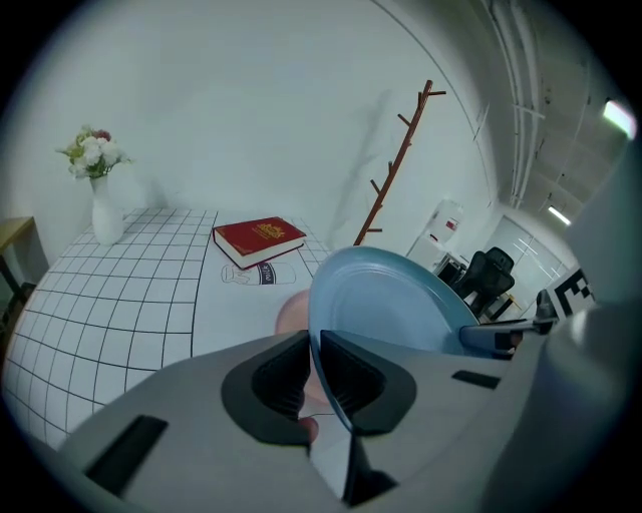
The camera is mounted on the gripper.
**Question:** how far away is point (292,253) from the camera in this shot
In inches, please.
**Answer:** 19.5 in.

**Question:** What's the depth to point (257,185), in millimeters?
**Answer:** 610 mm.

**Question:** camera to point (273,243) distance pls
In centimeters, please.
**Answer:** 42.5 cm.

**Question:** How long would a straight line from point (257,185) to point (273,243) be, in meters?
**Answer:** 0.362 m.

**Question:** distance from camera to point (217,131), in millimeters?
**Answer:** 412 mm.

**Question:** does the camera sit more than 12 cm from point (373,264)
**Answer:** Yes.

